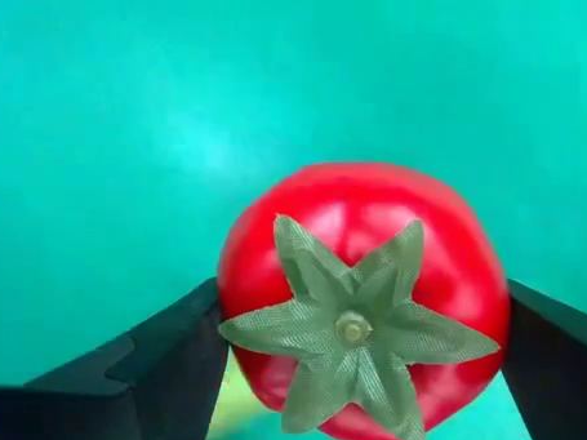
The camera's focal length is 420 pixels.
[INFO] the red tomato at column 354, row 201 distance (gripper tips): 3 cm
